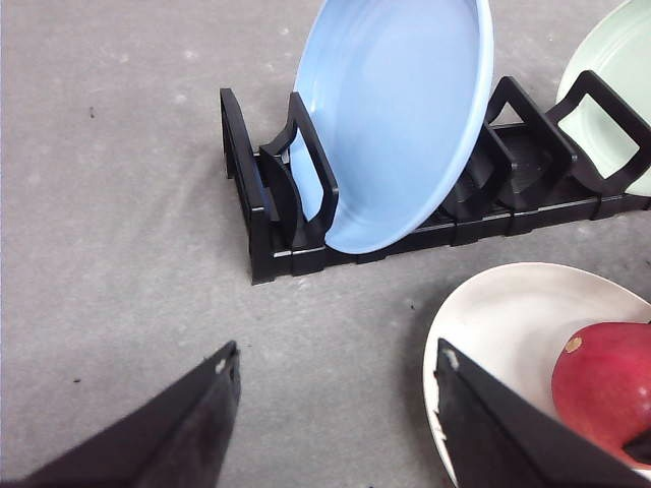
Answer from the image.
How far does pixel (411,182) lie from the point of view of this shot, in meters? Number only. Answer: 0.29
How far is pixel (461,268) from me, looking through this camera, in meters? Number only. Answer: 0.36
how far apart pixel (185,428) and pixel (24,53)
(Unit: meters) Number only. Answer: 0.52
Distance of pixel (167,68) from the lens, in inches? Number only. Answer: 19
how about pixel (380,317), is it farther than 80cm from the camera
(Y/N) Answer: N
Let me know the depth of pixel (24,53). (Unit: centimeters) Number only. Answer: 46
